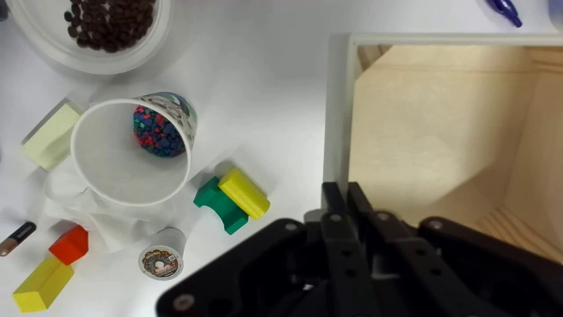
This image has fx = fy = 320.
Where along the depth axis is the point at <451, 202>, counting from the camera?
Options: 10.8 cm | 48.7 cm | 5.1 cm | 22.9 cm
22.9 cm
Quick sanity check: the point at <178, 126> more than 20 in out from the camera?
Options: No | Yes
No
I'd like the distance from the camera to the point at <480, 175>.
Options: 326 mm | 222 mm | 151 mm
222 mm
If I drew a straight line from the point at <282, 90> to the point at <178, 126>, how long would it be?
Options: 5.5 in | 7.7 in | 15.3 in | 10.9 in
5.5 in
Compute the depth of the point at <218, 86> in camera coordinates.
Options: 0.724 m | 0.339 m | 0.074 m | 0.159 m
0.339 m
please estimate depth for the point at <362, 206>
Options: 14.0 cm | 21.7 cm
14.0 cm
